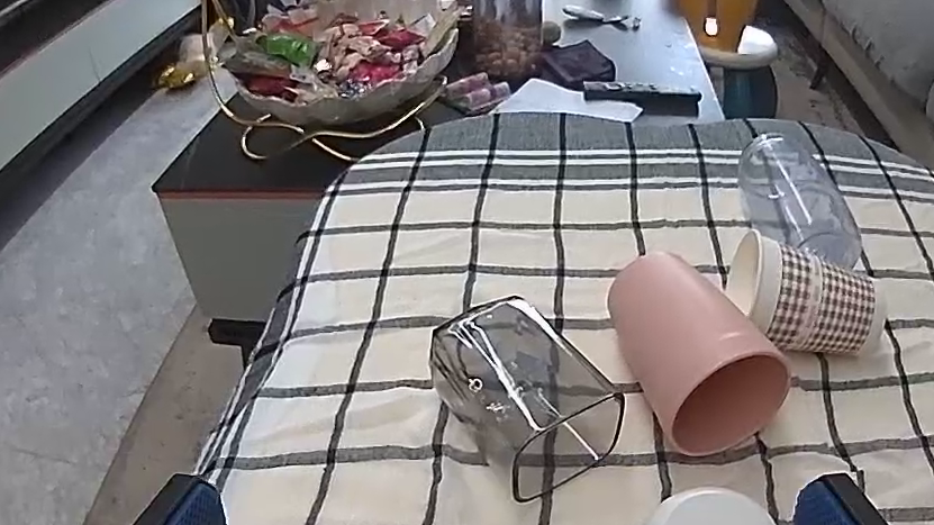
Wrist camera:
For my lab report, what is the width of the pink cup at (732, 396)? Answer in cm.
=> 6.6 cm
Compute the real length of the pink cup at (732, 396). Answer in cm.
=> 12.0 cm
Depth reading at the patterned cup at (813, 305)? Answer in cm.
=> 37.5 cm
